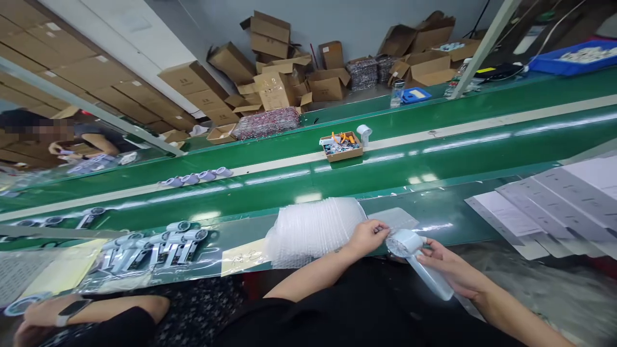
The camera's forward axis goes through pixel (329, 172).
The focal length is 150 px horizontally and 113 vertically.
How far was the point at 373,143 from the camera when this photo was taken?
2.814 feet

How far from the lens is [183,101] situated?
2.567 m

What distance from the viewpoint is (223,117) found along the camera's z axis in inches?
109.14

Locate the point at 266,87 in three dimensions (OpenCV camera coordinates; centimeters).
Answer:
(-81.0, -145.6, 194.2)

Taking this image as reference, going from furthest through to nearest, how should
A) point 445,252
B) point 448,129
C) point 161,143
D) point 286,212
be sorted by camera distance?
point 161,143 > point 448,129 > point 286,212 > point 445,252

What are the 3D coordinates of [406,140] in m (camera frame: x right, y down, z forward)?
(0.424, -0.242, 0.833)

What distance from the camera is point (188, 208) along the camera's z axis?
92.1 cm

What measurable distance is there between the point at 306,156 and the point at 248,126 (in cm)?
56.5

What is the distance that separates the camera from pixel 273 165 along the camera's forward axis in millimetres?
885

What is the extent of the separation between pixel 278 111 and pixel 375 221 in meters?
1.201

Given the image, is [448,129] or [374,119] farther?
[374,119]

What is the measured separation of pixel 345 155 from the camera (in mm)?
775

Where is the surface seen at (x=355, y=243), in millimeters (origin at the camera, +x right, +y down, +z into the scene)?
(60, 212, 344)

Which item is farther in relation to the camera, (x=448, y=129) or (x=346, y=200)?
(x=448, y=129)

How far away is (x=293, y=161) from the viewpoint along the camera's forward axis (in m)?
0.904

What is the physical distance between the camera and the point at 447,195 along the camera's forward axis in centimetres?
60.9

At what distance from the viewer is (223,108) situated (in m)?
2.589

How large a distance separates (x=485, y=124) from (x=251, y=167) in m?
1.323

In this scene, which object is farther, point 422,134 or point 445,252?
point 422,134

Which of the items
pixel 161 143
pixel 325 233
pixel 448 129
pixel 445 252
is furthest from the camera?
pixel 161 143

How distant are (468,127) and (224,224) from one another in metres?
1.376

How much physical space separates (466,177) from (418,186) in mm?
221

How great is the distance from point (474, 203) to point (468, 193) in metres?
0.071
